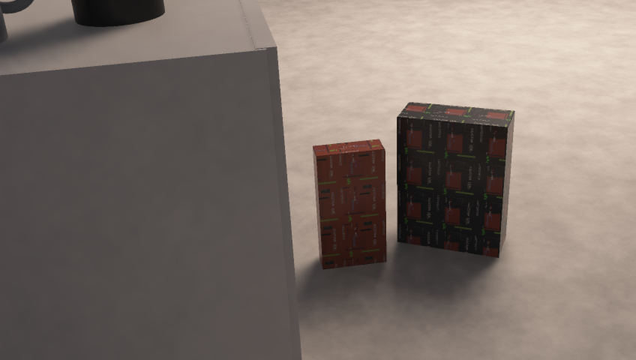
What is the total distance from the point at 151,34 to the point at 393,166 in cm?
84.0

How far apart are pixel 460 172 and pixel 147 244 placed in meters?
0.568

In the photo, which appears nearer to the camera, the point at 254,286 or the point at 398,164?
the point at 254,286

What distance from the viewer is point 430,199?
107.2 centimetres

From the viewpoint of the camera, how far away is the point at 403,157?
1059 mm

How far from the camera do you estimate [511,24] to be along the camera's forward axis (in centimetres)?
226.6

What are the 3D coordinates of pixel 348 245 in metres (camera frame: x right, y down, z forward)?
(0.045, 0.096, 1.056)

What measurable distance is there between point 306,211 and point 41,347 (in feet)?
2.169

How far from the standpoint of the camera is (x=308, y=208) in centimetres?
124.4

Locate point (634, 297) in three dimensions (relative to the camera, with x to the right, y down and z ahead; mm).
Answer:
(427, 158, 968)

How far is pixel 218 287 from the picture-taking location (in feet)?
2.024

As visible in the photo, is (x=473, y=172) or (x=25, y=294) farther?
(x=473, y=172)

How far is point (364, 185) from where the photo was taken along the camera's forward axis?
1.017 metres

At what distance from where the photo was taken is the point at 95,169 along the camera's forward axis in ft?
1.813

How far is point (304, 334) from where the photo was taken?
934 millimetres

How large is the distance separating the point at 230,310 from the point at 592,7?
2.156 metres

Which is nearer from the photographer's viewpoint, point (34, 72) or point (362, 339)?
point (34, 72)
